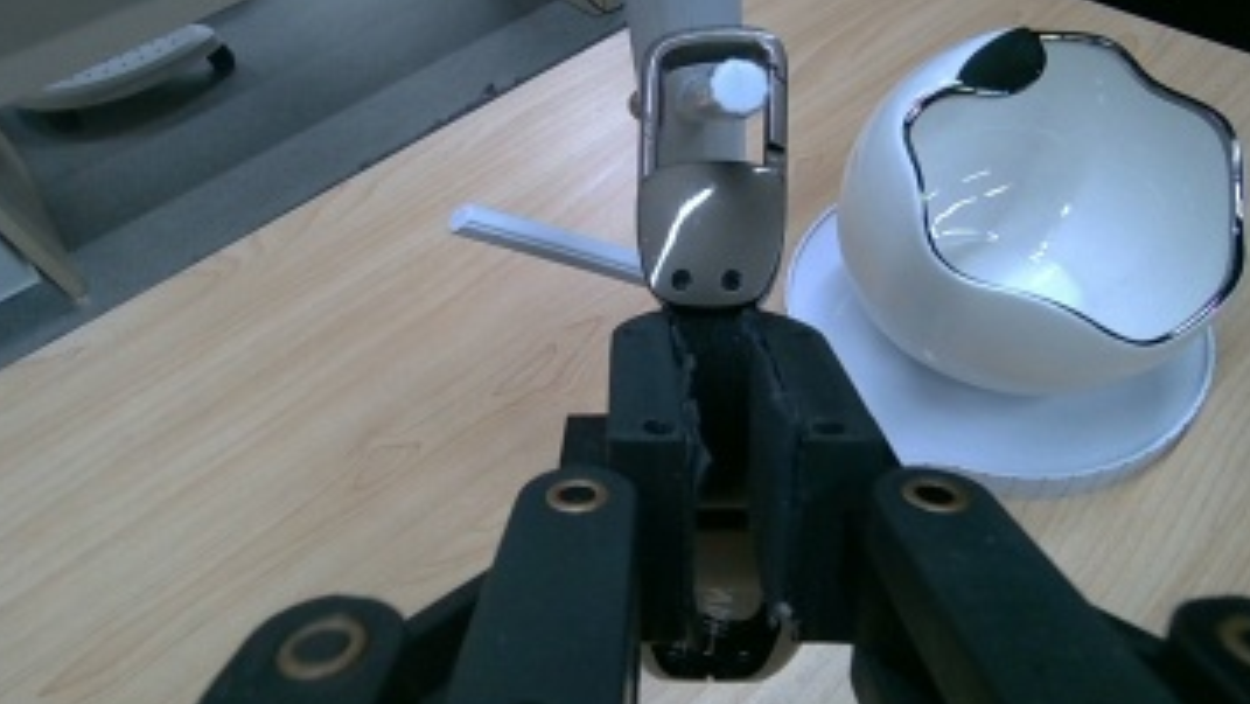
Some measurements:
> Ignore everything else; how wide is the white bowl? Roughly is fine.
5 inches.
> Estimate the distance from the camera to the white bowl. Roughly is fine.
12 inches.
